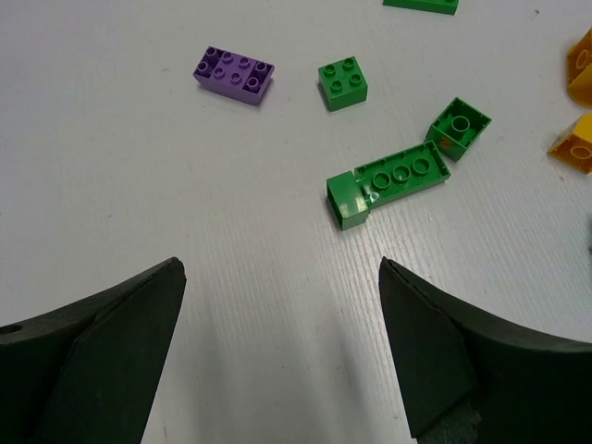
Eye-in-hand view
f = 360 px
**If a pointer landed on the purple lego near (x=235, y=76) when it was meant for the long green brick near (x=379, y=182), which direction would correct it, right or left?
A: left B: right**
B: right

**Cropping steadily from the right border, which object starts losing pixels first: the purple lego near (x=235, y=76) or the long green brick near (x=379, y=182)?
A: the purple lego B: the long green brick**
B: the long green brick

